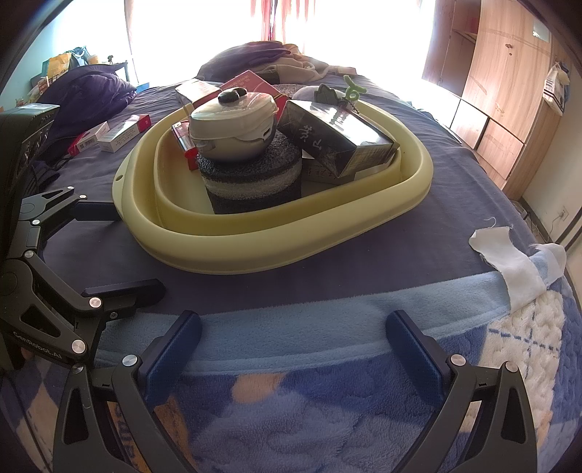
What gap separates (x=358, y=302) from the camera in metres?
0.12

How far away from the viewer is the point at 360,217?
0.384 ft

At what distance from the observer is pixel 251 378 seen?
0.302 feet

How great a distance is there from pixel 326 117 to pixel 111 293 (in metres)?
0.16

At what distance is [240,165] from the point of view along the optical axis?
0.399ft

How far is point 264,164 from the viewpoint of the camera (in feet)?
0.40

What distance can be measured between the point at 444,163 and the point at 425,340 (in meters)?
0.23

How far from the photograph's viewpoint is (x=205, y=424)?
0.244 ft

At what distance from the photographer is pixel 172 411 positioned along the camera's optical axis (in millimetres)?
76

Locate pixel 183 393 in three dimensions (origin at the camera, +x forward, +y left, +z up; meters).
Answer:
(0.084, 0.056, -0.073)

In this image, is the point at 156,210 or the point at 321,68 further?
the point at 321,68

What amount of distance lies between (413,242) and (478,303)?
0.07 m

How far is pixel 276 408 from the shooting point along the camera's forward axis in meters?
0.08

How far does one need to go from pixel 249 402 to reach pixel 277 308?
0.05 meters

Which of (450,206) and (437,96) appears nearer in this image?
(450,206)

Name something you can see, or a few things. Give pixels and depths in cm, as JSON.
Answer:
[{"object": "blue blanket", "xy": [291, 418], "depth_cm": 7.9}]

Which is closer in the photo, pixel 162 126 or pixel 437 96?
pixel 162 126

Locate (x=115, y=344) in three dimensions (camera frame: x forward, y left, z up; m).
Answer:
(0.096, 0.111, -0.061)
